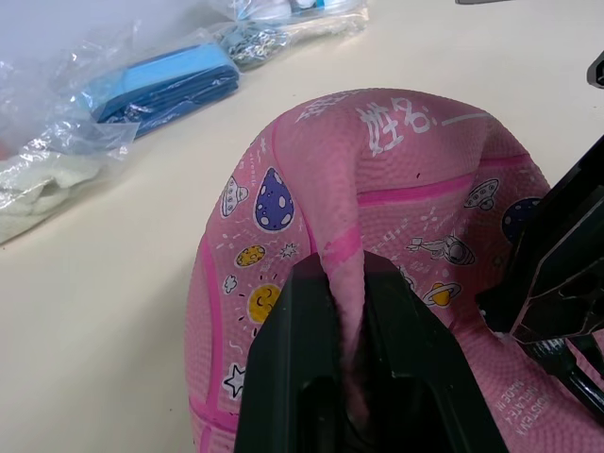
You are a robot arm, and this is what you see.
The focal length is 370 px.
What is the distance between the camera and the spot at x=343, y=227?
It's roughly 2.9 in from the lens.
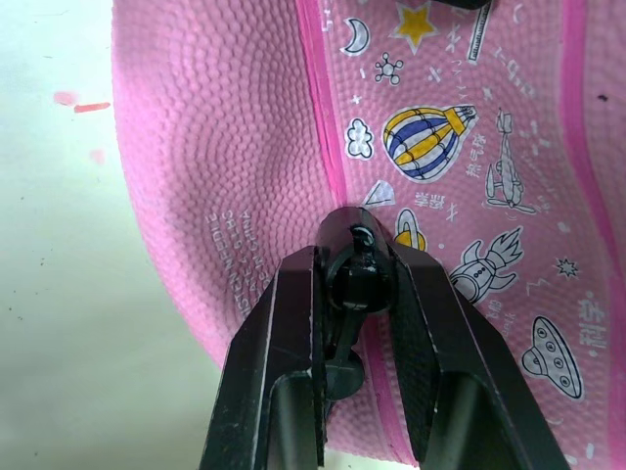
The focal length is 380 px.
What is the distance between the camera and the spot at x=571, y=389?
It's roughly 3.2 in from the lens.
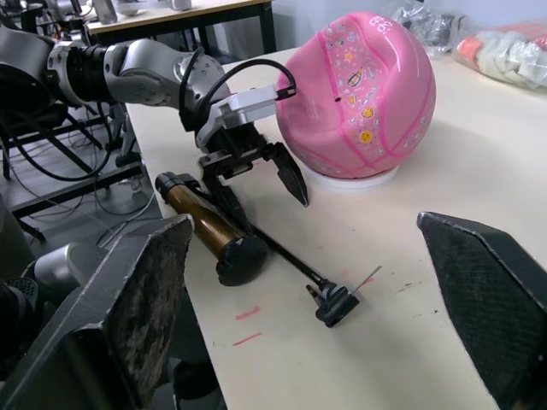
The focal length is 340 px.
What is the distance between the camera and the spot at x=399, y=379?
It's roughly 7.8 in from the lens.
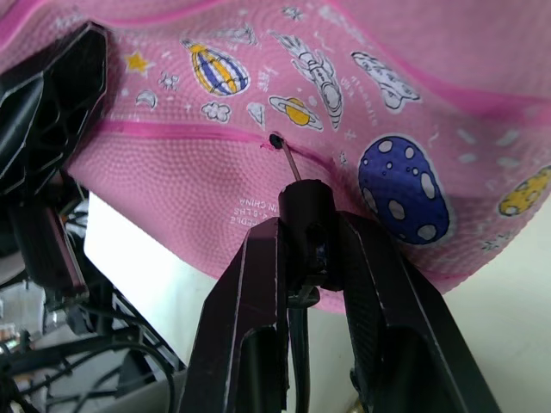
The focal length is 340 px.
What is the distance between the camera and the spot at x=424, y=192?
It's roughly 2.7 in from the lens.
